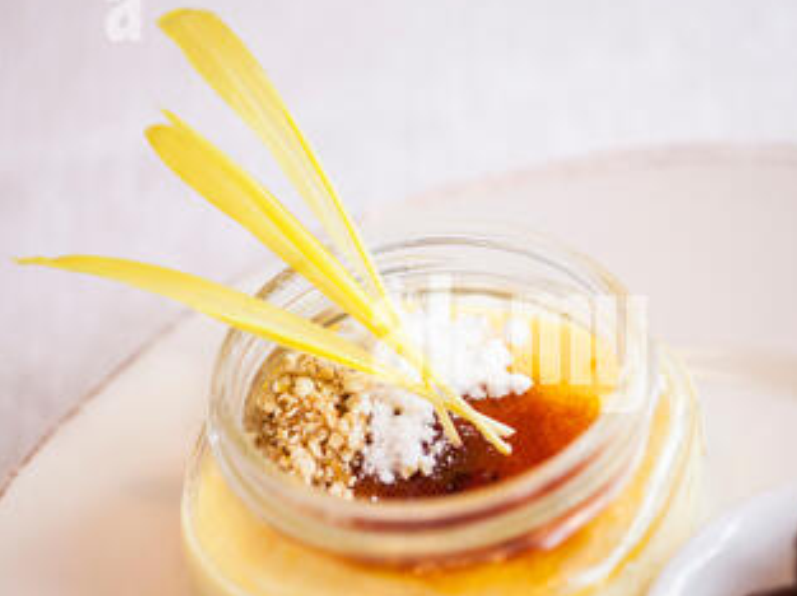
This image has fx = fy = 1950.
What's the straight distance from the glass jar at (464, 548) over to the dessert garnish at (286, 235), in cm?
approx 6 centimeters

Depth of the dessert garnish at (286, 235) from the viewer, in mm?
It's roughly 336 millimeters from the lens.

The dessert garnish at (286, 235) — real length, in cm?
Looks like 9 centimeters.

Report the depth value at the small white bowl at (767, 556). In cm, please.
Around 33 centimeters.

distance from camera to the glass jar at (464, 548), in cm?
32 centimeters or so.

